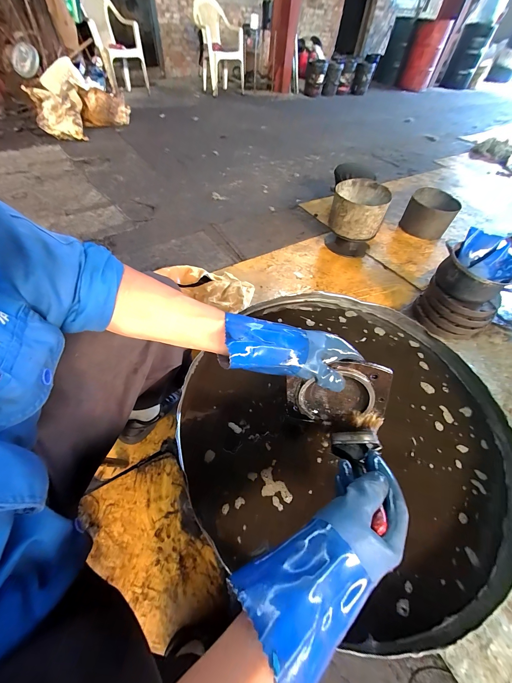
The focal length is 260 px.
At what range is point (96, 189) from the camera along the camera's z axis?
1.593m

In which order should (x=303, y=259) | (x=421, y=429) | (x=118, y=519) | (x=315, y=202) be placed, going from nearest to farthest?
(x=421, y=429) < (x=118, y=519) < (x=303, y=259) < (x=315, y=202)

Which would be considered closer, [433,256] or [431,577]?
[431,577]

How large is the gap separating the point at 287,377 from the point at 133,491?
0.609 metres

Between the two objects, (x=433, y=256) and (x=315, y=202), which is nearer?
(x=433, y=256)

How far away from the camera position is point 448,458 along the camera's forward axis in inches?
17.12

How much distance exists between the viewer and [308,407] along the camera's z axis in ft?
1.447

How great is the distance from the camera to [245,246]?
4.797 feet

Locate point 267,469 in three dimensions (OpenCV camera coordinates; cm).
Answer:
(1.8, 20.4, 40.7)

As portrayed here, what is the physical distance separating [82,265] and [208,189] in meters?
1.692

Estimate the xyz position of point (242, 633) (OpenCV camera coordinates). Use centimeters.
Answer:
(-1.1, 24.1, 21.1)

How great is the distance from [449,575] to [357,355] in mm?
314

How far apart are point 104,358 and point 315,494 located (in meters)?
0.391

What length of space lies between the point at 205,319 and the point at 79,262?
0.161 metres

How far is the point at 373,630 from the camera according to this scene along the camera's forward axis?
0.309 meters

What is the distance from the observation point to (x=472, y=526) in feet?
1.229

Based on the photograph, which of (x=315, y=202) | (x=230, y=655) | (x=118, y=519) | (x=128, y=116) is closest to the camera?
(x=230, y=655)

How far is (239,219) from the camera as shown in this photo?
5.133 feet

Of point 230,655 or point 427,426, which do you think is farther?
point 427,426

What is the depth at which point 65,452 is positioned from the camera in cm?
41.2

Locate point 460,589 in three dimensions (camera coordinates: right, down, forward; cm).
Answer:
(26.6, 32.2, 33.3)

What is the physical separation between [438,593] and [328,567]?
240mm

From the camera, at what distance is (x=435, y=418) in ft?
1.567
